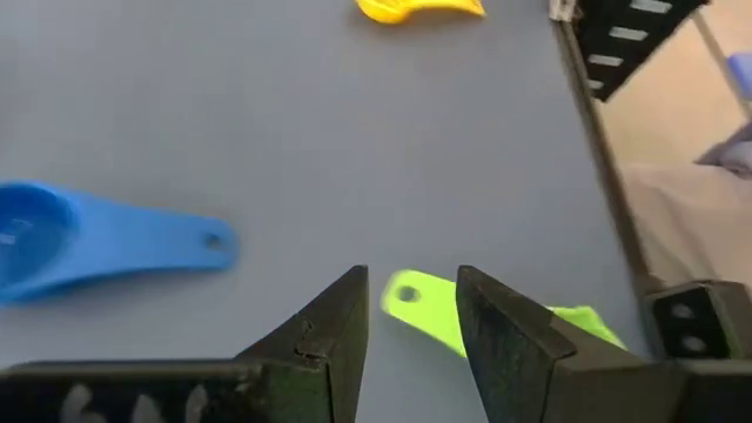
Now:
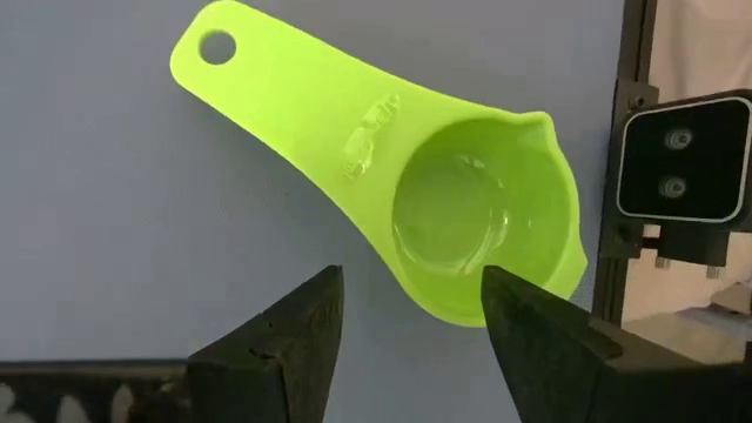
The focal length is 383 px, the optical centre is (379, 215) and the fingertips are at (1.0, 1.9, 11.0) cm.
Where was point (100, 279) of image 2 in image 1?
out of view
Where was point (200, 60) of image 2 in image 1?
[398, 300]
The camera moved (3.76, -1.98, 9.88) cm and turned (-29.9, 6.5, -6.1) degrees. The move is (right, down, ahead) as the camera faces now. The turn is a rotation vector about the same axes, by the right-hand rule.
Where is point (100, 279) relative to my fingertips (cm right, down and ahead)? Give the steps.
Same point in image 1: out of view, so can't triangulate
Depth ≈ 10.9 cm
Right of the camera ≈ -8.1 cm
Down from the camera ≈ 1.8 cm
From the fingertips = (right, down, depth) - fingertips = (-8.1, 1.8, 10.9) - (1.0, 1.9, 11.0) = (-9.1, -0.1, -0.1) cm
Would the fingertips close on that exact spot? no
